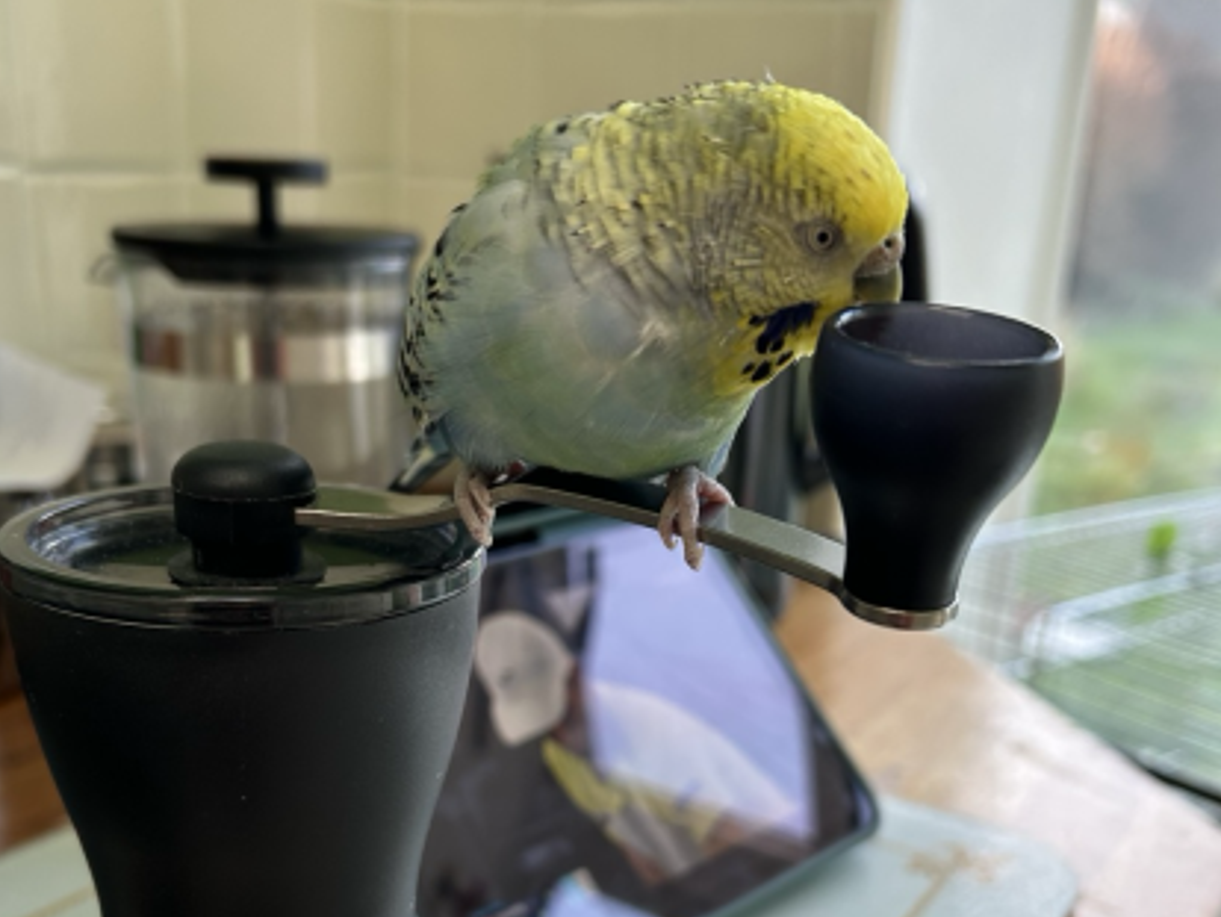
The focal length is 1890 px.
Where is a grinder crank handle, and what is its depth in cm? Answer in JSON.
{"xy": [620, 505], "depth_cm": 30.6}
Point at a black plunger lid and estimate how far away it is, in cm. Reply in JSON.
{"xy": [266, 237], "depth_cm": 55.6}
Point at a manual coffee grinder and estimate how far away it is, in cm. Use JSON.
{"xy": [308, 862], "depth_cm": 28.4}
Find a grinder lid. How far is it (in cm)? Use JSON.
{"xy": [222, 549], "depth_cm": 27.8}
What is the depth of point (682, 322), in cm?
32.3
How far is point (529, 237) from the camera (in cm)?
33.0
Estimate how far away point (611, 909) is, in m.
0.446
